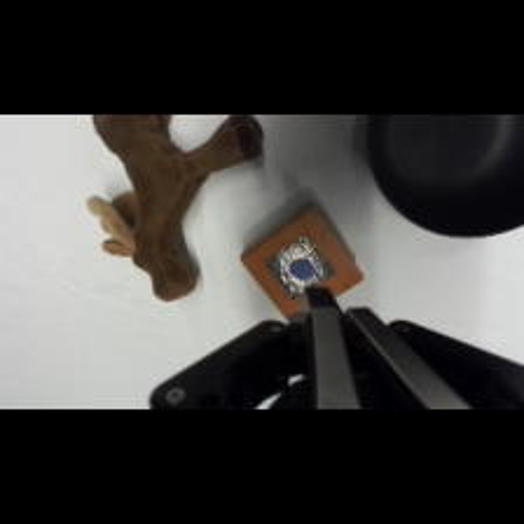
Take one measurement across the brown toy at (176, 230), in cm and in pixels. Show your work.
Physical size ≈ 13.9 cm
Edge pixels: (176, 148), (176, 298)
Apparent size = 298 − 148 = 150 px
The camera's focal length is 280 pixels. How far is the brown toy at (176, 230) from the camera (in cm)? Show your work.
Depth = focal length × physical size ÷ apparent size = 280 × 13.9 ÷ 150 = 25.9 cm
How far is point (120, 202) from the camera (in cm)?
29.1
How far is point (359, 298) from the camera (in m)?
0.33
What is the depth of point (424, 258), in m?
0.31
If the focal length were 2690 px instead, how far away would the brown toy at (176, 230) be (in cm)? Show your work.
Depth = focal length × physical size ÷ apparent size = 2690 × 13.9 ÷ 150 = 249.3 cm
